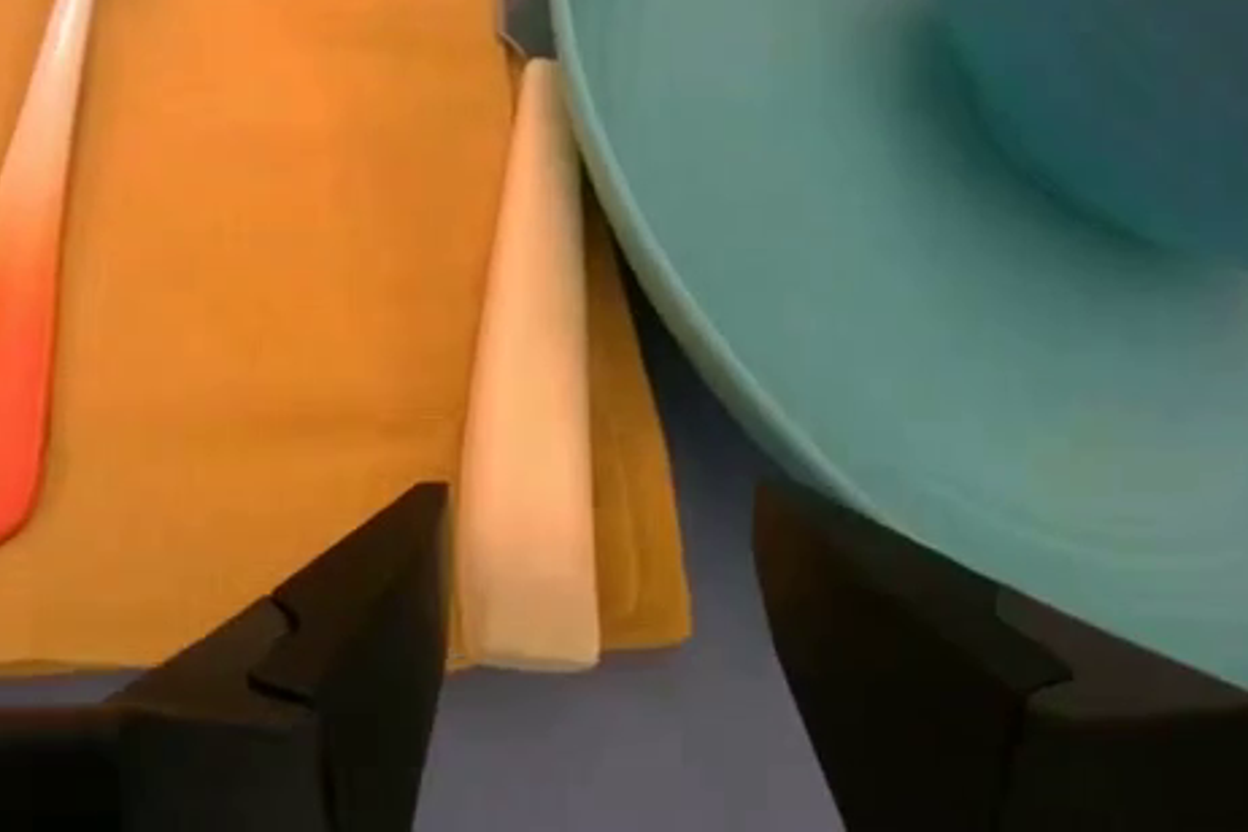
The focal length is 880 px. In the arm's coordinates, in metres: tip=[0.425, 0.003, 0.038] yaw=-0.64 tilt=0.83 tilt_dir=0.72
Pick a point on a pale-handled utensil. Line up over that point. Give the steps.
Pale-handled utensil: pixel (530, 387)
Going straight down, the gripper lands at: (574, 527)
Offset right in the image ≈ -0.006 m
Offset up in the image ≈ 0.020 m
Image right, in the arm's axes = (cos(yaw), sin(yaw)) = (cos(-0.64), sin(-0.64)) = (0.802, -0.597)
Image up, in the arm's axes = (-sin(yaw), cos(yaw)) = (0.597, 0.802)
Move = offset right · image right + offset up · image up = -0.006 · (0.802, -0.597) + 0.020 · (0.597, 0.802) = (0.007, 0.020) m
New position = tip + move = (0.425, 0.003) + (0.007, 0.020) = (0.432, 0.023) m
Length of the move = √(0.007² + 0.020²) = 0.021 m
Lined up already (within 0.02 m)? 0.021 ≥ 0.02, so no
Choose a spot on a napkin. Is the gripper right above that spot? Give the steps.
Napkin: pixel (266, 239)
Going straight down, the gripper lands at: (574, 527)
Offset right in the image ≈ -0.048 m
Offset up in the image ≈ 0.053 m
Image right, in the arm's axes = (cos(yaw), sin(yaw)) = (cos(-0.64), sin(-0.64)) = (0.802, -0.597)
Image up, in the arm's axes = (-sin(yaw), cos(yaw)) = (0.597, 0.802)
Move = offset right · image right + offset up · image up = -0.048 · (0.802, -0.597) + 0.053 · (0.597, 0.802) = (-0.007, 0.071) m
New position = tip + move = (0.425, 0.003) + (-0.007, 0.071) = (0.418, 0.074) m
Length of the move = √((-0.007)² + 0.071²) = 0.071 m
Lined up (within 0.02 m)? 0.071 ≥ 0.02, so no
